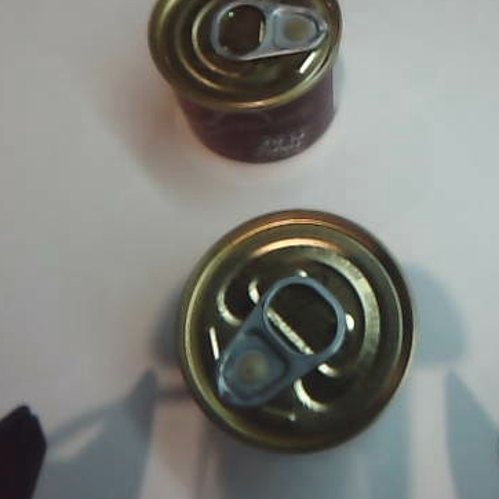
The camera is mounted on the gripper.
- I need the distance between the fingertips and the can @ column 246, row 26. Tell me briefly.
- Roughly 12.1 centimetres.
